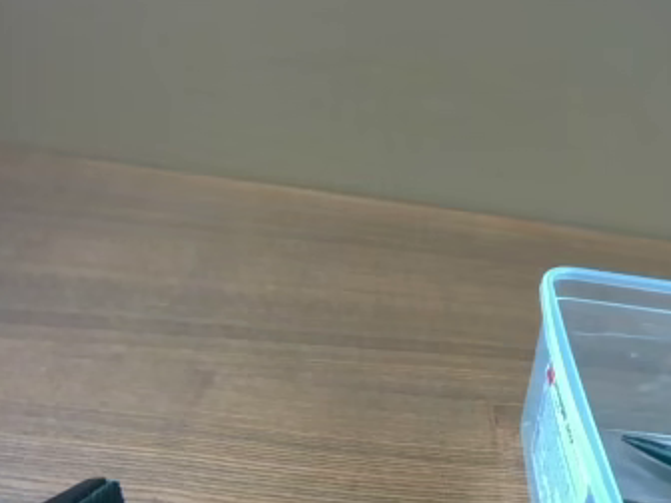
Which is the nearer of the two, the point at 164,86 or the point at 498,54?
the point at 498,54

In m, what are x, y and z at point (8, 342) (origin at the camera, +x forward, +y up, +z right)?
(0.391, -0.051, -0.179)

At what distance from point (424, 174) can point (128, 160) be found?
27.3 centimetres

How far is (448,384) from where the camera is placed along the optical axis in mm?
385

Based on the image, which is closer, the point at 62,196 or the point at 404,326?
the point at 404,326

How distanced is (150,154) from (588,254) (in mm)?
411

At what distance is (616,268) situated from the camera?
1.780 feet

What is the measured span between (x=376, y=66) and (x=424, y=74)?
4.2cm

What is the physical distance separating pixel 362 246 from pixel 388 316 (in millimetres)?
101

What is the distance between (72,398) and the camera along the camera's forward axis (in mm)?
355

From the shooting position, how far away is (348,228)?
563 mm

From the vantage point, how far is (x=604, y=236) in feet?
1.971

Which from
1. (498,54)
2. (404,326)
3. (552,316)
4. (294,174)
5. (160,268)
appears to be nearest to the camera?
(552,316)

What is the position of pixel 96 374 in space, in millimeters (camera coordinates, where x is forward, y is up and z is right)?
(372, -67, -127)

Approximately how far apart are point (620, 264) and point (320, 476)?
1.200ft

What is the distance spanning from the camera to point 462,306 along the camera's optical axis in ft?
1.529

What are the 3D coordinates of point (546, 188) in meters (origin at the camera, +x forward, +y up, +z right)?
(0.598, 0.060, 0.200)

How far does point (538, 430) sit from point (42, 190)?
1.458ft

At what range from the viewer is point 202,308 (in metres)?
0.437

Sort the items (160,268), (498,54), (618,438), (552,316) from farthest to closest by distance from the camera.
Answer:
(498,54) > (160,268) > (618,438) > (552,316)

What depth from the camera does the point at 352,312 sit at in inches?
17.57

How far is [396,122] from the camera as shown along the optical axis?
588 millimetres

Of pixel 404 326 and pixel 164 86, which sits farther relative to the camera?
pixel 164 86
